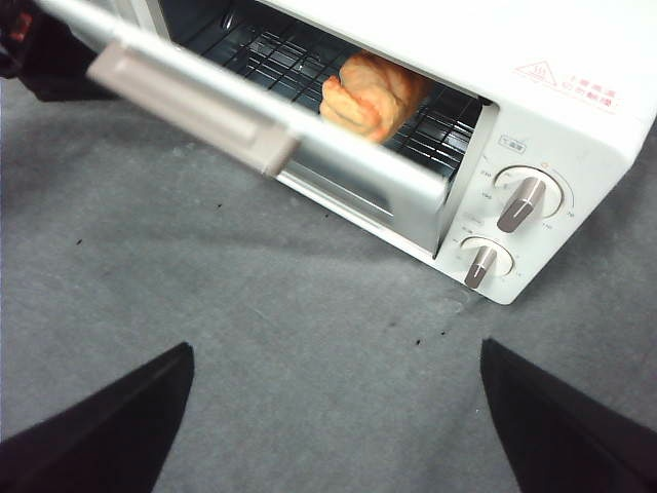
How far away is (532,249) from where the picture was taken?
0.28 m

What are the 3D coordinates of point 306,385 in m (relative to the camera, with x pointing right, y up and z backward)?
(-0.023, -0.106, -0.349)

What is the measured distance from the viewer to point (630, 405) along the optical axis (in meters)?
0.34

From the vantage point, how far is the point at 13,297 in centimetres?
37.9

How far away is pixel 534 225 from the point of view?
26.3cm

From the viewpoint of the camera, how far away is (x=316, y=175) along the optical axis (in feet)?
1.21

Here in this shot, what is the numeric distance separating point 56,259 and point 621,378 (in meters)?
0.47

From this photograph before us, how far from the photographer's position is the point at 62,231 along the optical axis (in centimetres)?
41.0

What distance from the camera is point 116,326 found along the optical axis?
0.37 metres

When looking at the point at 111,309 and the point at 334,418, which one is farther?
the point at 111,309

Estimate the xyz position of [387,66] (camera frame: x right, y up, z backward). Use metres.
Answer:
(0.032, 0.114, -0.296)

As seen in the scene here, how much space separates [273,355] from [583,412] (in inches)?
11.68

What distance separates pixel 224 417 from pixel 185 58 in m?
0.24

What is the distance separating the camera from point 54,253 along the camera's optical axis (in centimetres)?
39.9

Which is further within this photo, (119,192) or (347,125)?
(119,192)

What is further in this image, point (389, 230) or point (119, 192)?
point (119, 192)

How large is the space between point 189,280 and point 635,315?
0.37 metres

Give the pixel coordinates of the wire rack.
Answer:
(267, 57)
